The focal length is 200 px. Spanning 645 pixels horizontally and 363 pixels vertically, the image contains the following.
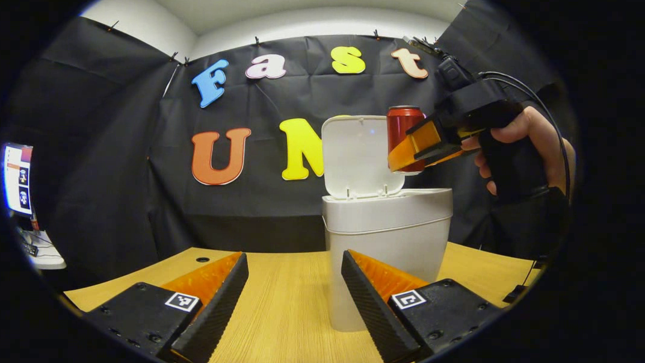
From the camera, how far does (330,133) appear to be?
408 millimetres

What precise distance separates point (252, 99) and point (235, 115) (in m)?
0.121

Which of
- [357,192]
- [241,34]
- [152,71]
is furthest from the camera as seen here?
[241,34]

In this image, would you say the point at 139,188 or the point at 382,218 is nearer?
the point at 382,218

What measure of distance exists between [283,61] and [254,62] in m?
0.159

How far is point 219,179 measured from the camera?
73.5 cm

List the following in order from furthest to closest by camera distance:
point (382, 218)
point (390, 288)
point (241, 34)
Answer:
1. point (241, 34)
2. point (382, 218)
3. point (390, 288)

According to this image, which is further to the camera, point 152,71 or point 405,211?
point 152,71

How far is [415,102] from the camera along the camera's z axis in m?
0.751

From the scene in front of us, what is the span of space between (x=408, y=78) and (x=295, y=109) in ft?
1.982

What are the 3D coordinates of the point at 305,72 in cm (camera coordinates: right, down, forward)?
(-6.7, -60.8, 80.5)

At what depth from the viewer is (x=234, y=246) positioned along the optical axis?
0.707m

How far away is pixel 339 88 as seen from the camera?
78.5 centimetres

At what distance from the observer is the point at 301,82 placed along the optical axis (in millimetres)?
800

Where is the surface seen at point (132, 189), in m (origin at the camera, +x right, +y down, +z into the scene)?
(-0.788, 0.055, 0.504)

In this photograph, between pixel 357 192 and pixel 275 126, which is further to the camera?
pixel 275 126

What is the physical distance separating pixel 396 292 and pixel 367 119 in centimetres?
39.7

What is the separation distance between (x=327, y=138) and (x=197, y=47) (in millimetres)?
1439

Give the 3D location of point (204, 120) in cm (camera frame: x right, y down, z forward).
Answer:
(-56.9, -34.0, 76.3)

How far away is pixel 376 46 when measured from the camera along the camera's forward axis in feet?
2.645

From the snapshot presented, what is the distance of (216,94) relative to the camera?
77.1cm

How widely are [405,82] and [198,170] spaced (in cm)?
108.7

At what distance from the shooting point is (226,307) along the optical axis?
78 millimetres
